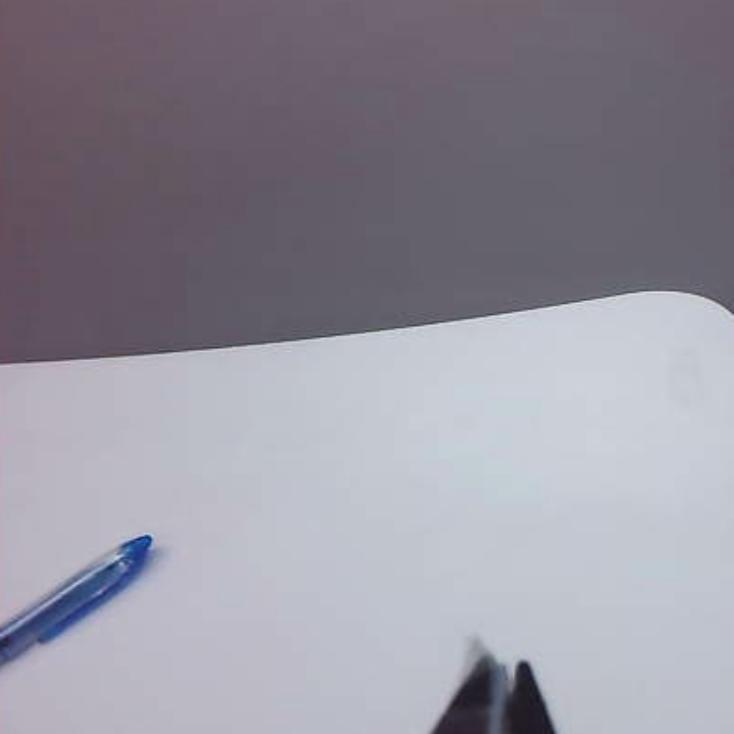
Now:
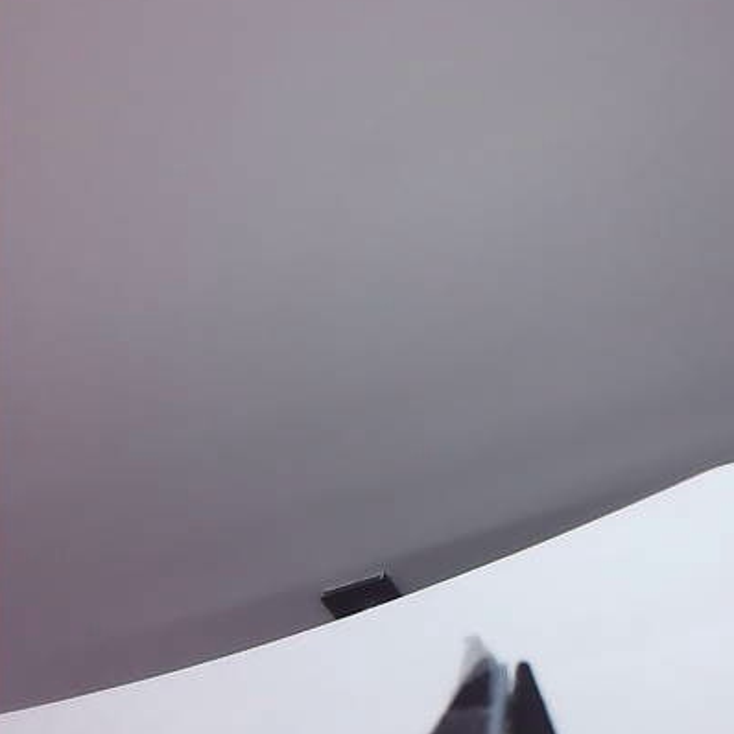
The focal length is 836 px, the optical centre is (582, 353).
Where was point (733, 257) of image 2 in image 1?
[705, 103]
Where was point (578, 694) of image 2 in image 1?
[442, 470]
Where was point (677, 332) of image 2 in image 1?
[626, 172]
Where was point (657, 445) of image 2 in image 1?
[573, 288]
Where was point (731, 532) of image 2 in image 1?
[642, 352]
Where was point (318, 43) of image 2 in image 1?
out of view
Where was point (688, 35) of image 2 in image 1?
out of view
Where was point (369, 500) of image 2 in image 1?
[255, 271]
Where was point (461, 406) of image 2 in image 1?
[378, 192]
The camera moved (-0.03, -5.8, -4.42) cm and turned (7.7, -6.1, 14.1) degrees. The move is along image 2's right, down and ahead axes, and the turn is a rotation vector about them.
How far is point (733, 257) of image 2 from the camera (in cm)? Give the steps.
Match in image 1: (705, 103)
Lens distortion: small
Without the rotation = (705, 103) rotated by (-7.7, 6.1, -14.1) degrees = (741, 185)
Disparity in y = 185 - 257 = -72 px
Pixels from centre = 185 - 353 = -168 px
Depth = (focal length × move down - pixels from centre × move ahead) / disparity = (836 × (-5.8) - (-168) × (-4.42)) / (-72) = (-4848.8 - 742.56) / (-72) = -5591.36 / (-72) = 77.7 cm
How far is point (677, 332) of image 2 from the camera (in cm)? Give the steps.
Match in image 1: (626, 172)
Lens distortion: small
Without the rotation = (626, 172) rotated by (-7.7, 6.1, -14.1) degrees = (682, 269)
Disparity in y = 269 - 332 = -63 px
Pixels from centre = 269 - 353 = -84 px
Depth = (focal length × move down - pixels from centre × move ahead) / disparity = (836 × (-5.8) - (-84) × (-4.42)) / (-63) = (-4848.8 - 371.28) / (-63) = -5220.08 / (-63) = 82.9 cm
